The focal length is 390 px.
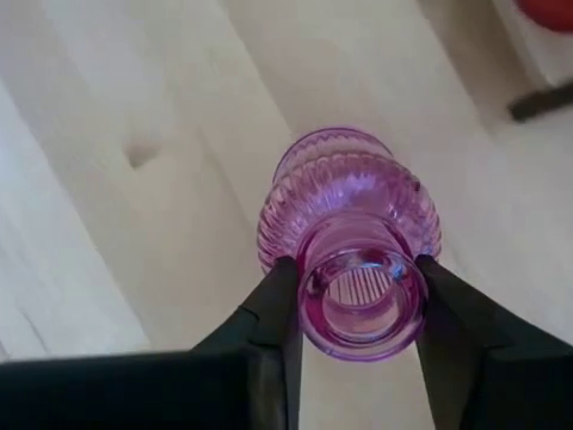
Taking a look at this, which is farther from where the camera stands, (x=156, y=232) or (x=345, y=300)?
(x=156, y=232)

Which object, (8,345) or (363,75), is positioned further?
(8,345)

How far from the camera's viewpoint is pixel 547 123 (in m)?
0.193

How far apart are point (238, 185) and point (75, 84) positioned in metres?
0.117

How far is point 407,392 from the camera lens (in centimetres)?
21.9

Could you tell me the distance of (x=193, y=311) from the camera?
0.787 feet

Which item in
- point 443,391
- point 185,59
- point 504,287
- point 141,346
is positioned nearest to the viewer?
point 443,391

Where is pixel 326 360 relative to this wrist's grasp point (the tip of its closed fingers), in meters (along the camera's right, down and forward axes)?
(0.005, 0.067, 0.119)

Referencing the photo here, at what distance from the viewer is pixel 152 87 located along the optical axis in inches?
9.16

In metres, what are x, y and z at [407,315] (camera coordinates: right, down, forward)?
(0.028, 0.024, 0.088)

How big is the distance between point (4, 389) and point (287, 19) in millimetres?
218

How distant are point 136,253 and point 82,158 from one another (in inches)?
2.63

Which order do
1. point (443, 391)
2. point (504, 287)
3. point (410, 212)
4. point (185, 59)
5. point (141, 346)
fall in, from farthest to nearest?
1. point (141, 346)
2. point (185, 59)
3. point (504, 287)
4. point (410, 212)
5. point (443, 391)

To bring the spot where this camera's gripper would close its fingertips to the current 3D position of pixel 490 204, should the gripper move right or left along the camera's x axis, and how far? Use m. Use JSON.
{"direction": "right", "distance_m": 0.092}

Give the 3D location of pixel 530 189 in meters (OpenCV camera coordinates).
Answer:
(0.131, -0.014, 0.197)

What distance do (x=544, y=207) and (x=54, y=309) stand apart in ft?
0.987

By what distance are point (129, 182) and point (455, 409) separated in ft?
0.715

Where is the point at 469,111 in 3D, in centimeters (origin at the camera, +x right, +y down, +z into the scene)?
(9.8, -5.5, 20.0)

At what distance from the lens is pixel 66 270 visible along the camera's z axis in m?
0.254

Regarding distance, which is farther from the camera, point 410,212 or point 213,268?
point 213,268

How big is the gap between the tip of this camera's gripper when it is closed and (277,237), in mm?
25

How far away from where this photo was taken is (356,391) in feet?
0.738

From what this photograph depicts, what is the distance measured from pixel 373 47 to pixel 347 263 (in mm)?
159

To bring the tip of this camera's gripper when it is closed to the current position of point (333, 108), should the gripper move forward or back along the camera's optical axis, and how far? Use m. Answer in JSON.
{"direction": "forward", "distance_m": 0.106}

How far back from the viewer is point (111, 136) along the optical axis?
0.240m

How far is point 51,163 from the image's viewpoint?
249 millimetres

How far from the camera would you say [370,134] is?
210 mm
